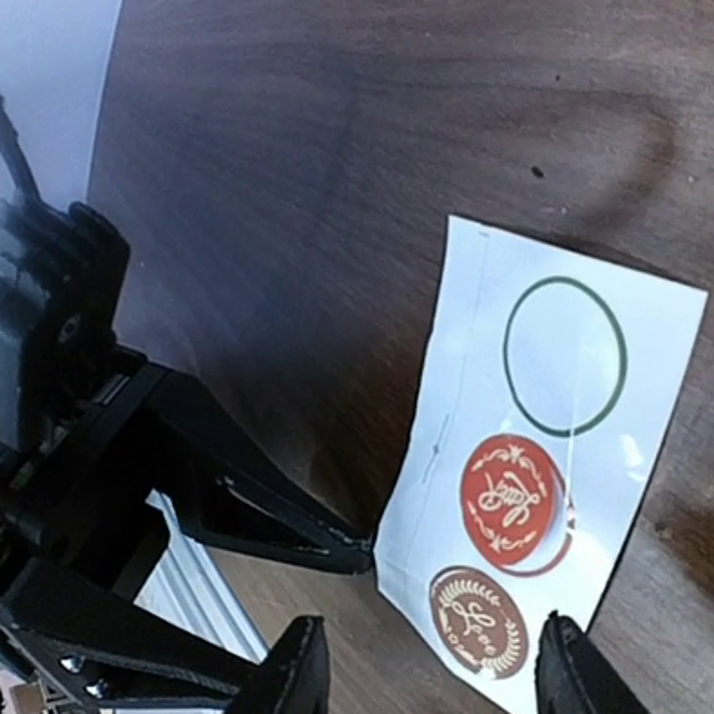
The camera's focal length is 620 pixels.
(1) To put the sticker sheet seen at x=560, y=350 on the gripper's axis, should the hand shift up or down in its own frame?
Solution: It's up in the gripper's frame.
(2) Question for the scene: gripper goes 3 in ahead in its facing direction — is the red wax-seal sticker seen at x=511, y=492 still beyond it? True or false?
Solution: False
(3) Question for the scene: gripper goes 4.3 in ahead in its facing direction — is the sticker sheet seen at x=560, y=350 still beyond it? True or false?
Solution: False
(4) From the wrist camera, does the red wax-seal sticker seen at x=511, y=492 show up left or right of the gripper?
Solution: Easy: right.
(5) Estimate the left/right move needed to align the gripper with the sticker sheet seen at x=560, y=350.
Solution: Roughly 27 mm right.
